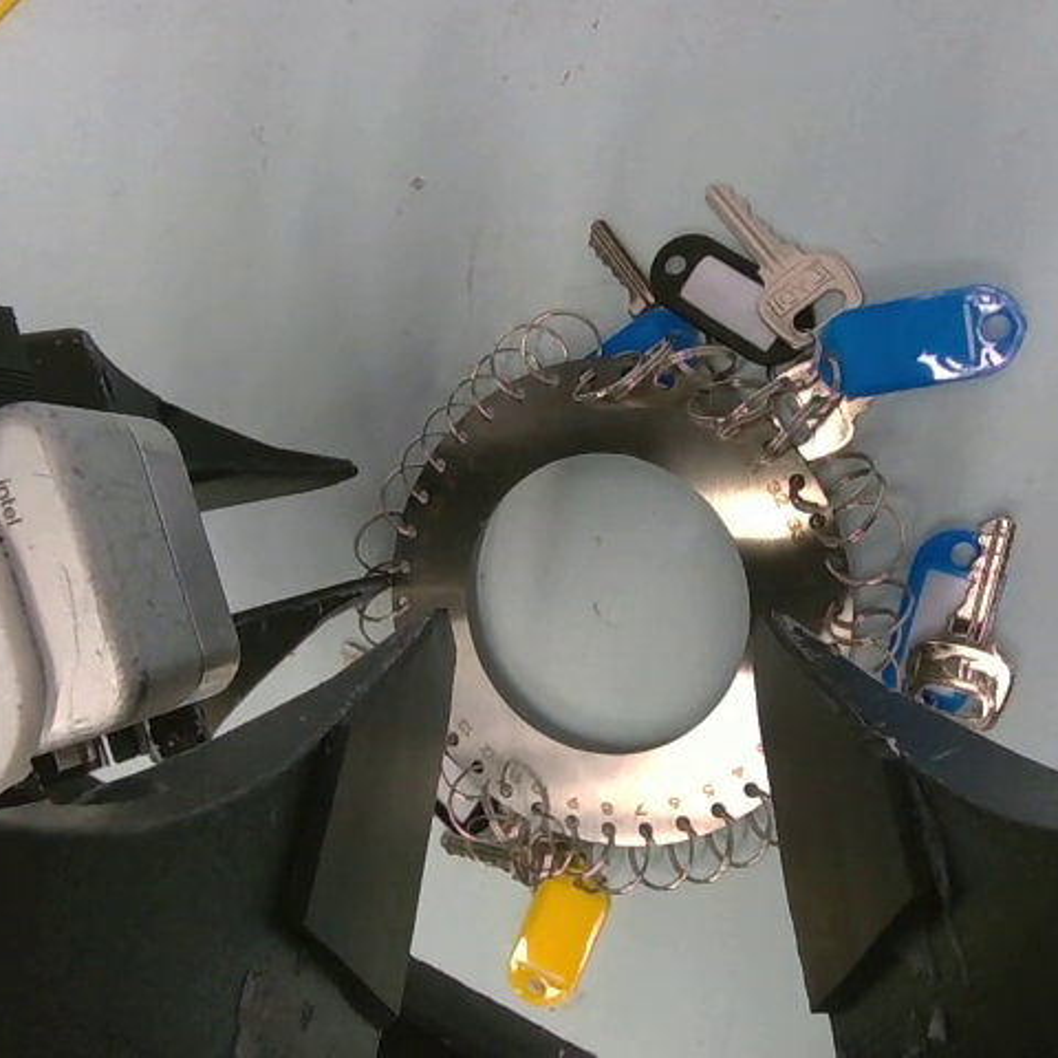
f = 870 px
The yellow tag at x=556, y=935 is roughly 2.2 centimetres across.
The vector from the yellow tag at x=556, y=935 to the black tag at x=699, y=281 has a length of 19.7 centimetres.
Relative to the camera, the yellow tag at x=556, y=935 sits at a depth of 26.0 centimetres.
